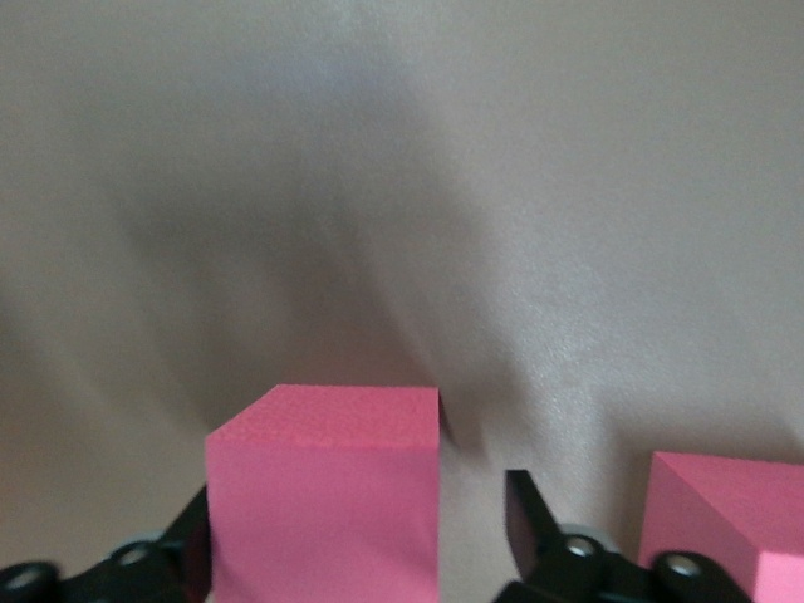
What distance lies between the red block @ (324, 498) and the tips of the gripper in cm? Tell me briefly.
4.9 centimetres in a straight line.
